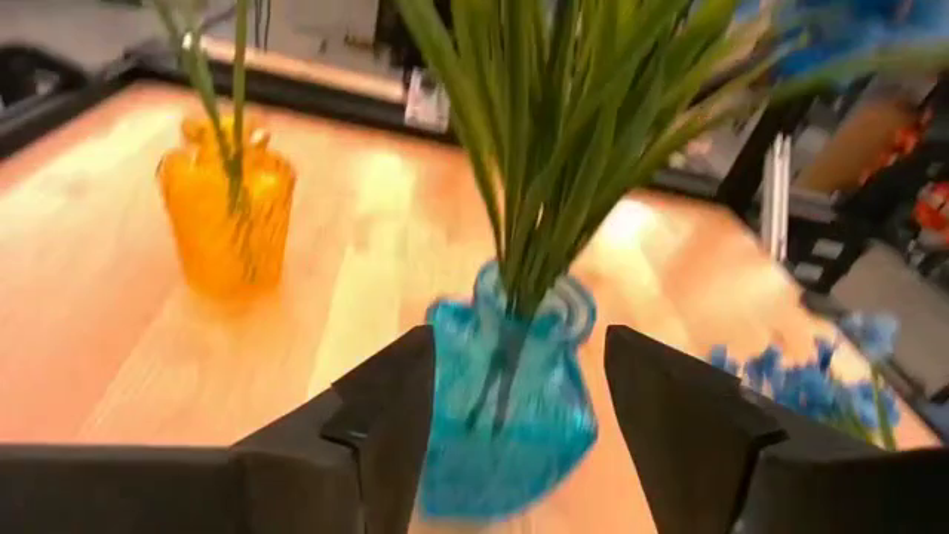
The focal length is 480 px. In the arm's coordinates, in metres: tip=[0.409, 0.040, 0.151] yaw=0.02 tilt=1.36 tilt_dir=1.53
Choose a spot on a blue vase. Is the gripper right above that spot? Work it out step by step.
Blue vase: pixel (504, 393)
Going straight down, the gripper lands: below the image
Offset right in the image ≈ 0.014 m
Offset up in the image ≈ 0.046 m
Image right, in the arm's axes = (cos(yaw), sin(yaw)) = (cos(0.02), sin(0.02)) = (1.000, 0.020)
Image up, in the arm's axes = (-sin(yaw), cos(yaw)) = (-0.020, 1.000)
Move = offset right * image right + offset up * image up = 0.014 * (1.000, 0.020) + 0.046 * (-0.020, 1.000) = (0.013, 0.046) m
Goal = tip + move = (0.409, 0.040) + (0.013, 0.046) = (0.422, 0.086) m
Length of the move = sqrt(0.013^2 + 0.046^2) = 0.048 m
Lined up (within 0.02 m)? 0.048 >= 0.02, so no
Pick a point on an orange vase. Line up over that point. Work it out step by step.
Orange vase: pixel (224, 215)
Going straight down, the gripper lands: below the image
Offset right in the image ≈ -0.143 m
Offset up in the image ≈ 0.169 m
Image right, in the arm's axes = (cos(yaw), sin(yaw)) = (cos(0.02), sin(0.02)) = (1.000, 0.020)
Image up, in the arm's axes = (-sin(yaw), cos(yaw)) = (-0.020, 1.000)
Move = offset right * image right + offset up * image up = -0.143 * (1.000, 0.020) + 0.169 * (-0.020, 1.000) = (-0.146, 0.166) m
Goal = tip + move = (0.409, 0.040) + (-0.146, 0.166) = (0.263, 0.206) m
Length of the move = sqrt((-0.146)^2 + 0.166^2) = 0.221 m
Lined up already (within 0.02 m)? 0.221 >= 0.02, so no
